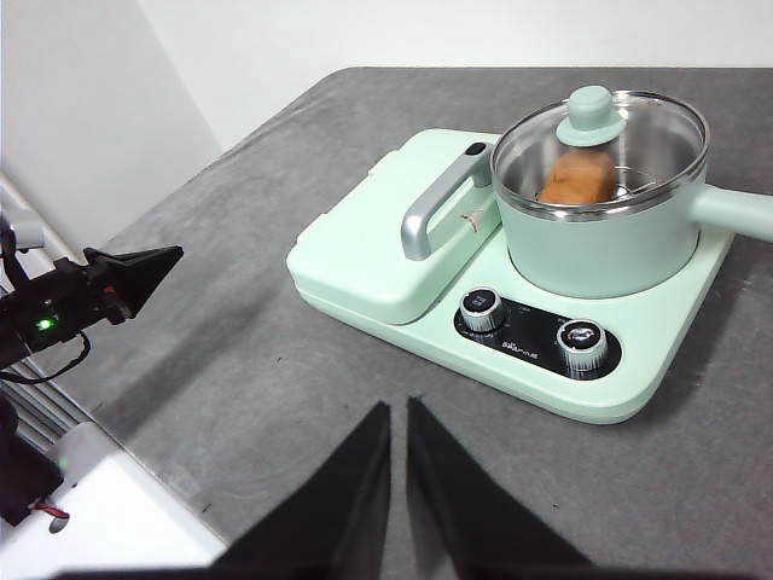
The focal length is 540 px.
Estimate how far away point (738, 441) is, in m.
0.373
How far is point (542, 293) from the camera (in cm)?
44.8
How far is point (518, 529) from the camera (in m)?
0.073
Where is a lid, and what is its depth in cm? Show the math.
Pixel: (602, 154)
Edge pixels: (493, 153), (705, 153)
Size in pixels = 705 - 493 = 212 px
True size ~ 15.2 cm
Depth = focal length * true size / size in pixels = 540 * 15.2 / 212 = 38.7 cm
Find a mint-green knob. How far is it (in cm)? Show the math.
Pixel: (592, 123)
Edge pixels: (572, 91), (599, 144)
Size in pixels = sqrt((599 - 572)**2 + (144 - 91)**2) = 59 px
True size ~ 4.3 cm
Depth = focal length * true size / size in pixels = 540 * 4.3 / 59 = 39.4 cm
